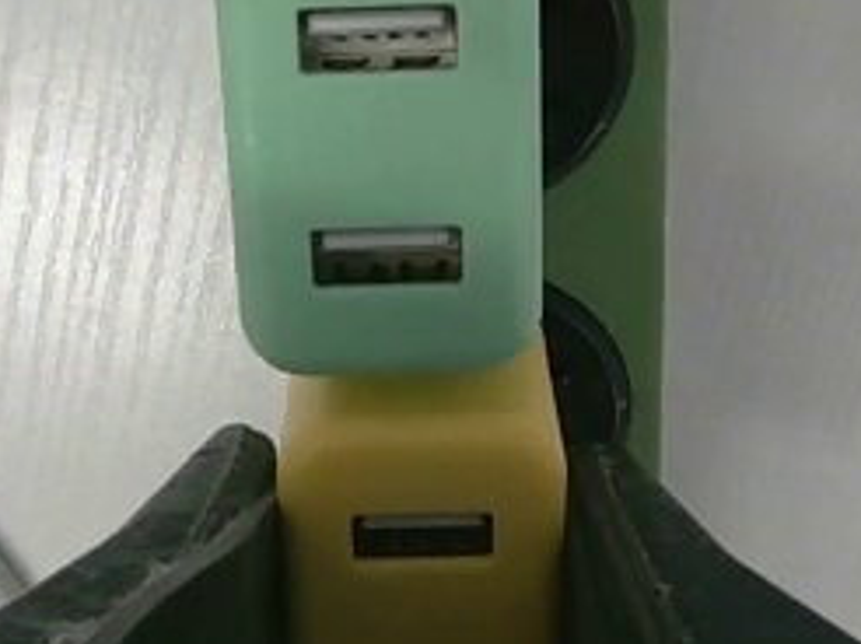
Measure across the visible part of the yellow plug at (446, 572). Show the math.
Real size ≈ 2.4 cm
Endpoints: (287, 584), (556, 565)
Size in pixels = √((556 − 287)² + (584 − 565)²) = 270 px
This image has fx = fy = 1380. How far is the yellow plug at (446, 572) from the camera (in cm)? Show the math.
Depth = focal length × real size ÷ size in pixels = 1380 × 2.4 ÷ 270 = 12.3 cm
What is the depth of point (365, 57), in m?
0.109
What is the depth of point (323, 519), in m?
0.121
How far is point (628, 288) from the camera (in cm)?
16.0
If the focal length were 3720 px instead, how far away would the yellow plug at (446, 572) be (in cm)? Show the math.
Depth = focal length × real size ÷ size in pixels = 3720 × 2.4 ÷ 270 = 33.1 cm
